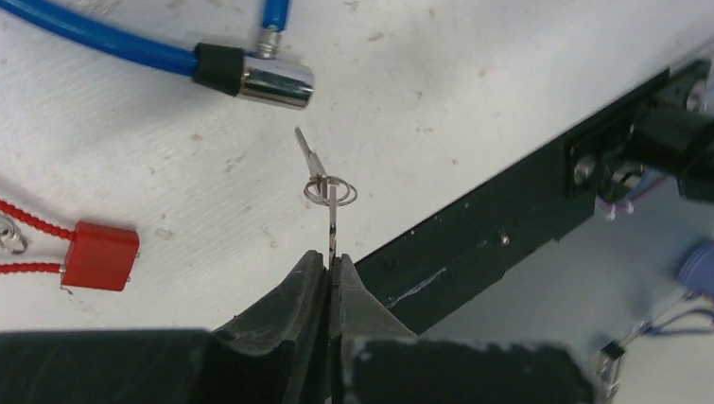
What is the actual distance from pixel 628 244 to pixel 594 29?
1.155 feet

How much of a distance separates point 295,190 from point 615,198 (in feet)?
1.269

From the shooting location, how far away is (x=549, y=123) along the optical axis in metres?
0.369

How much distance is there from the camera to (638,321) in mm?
750

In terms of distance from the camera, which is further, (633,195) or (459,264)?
(633,195)

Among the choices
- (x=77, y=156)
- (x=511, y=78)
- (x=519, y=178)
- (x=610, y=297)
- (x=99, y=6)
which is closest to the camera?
(x=99, y=6)

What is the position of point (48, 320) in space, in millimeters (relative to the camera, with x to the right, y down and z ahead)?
(-183, 70, 232)

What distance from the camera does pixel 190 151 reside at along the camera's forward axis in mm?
229

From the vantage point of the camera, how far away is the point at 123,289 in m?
0.226

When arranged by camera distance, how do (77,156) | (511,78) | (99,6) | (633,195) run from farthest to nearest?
(633,195)
(511,78)
(77,156)
(99,6)

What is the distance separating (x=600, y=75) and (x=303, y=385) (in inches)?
15.73

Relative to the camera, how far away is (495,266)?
0.431m

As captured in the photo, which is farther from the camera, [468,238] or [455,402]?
[468,238]

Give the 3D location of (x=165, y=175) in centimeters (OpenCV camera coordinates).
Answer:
(-10.9, -1.5, 22.8)

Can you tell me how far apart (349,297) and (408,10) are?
213mm

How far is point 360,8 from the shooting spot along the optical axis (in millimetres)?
239

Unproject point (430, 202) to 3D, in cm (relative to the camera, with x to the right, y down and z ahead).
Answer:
(6.1, 0.0, 34.3)

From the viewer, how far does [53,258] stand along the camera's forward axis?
0.217 m

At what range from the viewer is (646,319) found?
2.513ft

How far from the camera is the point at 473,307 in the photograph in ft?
1.480

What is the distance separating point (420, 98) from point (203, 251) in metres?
0.179

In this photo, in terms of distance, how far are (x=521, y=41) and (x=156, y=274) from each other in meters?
0.304

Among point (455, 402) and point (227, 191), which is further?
point (227, 191)
